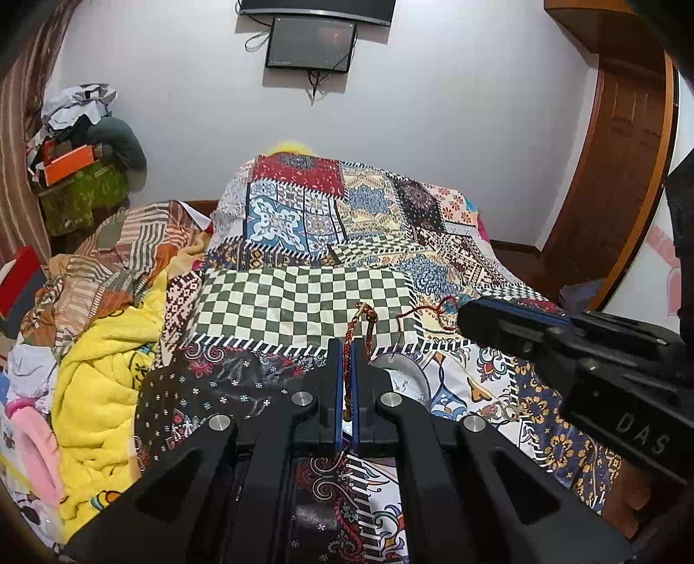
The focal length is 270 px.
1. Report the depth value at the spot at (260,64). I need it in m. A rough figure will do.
Around 0.93 metres.
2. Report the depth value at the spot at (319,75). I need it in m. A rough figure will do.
Around 1.02 metres.
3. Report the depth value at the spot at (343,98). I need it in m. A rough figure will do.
Around 1.12 metres.
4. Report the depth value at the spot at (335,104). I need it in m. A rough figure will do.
Around 1.14 metres.
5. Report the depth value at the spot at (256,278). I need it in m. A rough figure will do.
Around 0.29 metres.
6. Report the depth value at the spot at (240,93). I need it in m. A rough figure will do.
Around 1.01 metres.
